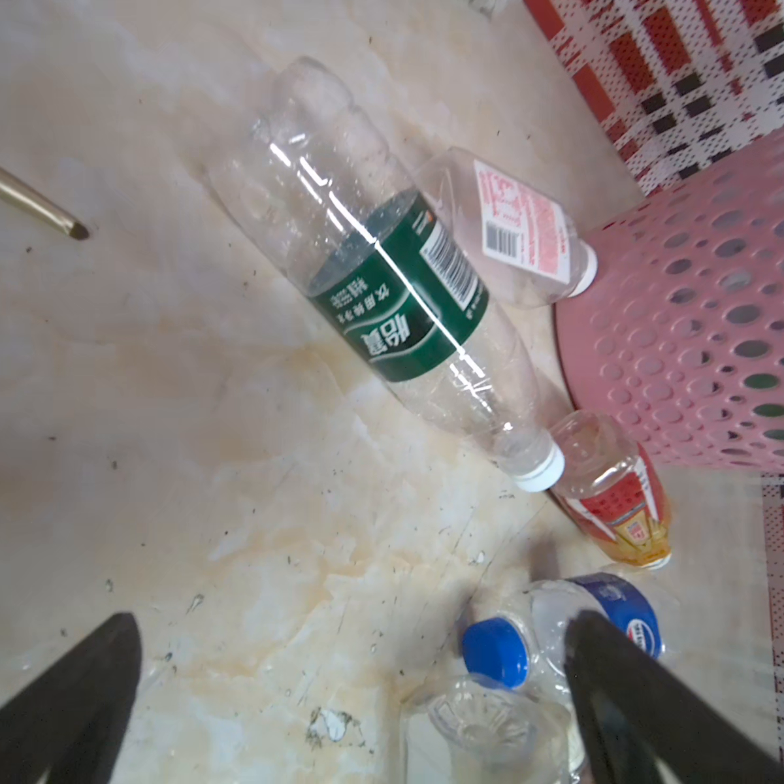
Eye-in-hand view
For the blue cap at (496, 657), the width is 0.032 metres.
